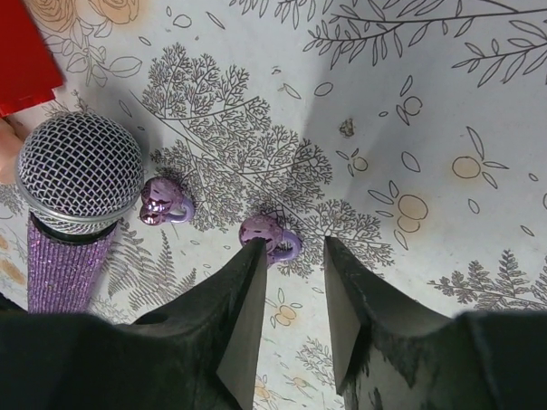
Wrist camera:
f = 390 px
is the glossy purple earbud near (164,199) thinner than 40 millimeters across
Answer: Yes
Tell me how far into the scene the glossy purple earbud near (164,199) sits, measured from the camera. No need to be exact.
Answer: 182 millimeters
